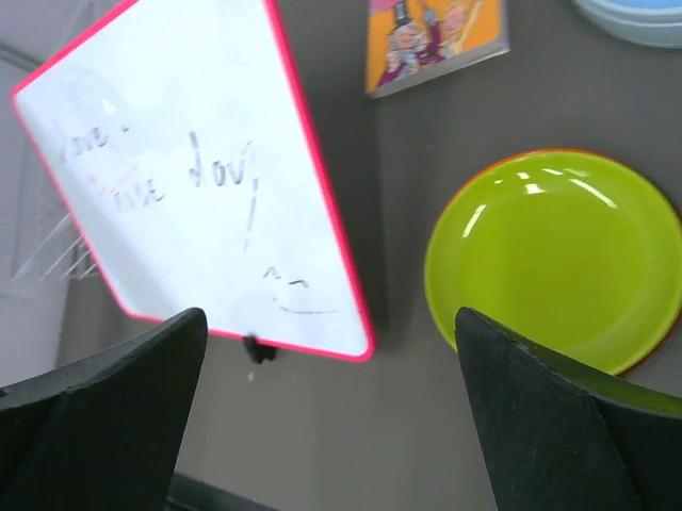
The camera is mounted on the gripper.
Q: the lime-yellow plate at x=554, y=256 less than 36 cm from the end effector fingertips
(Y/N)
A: Y
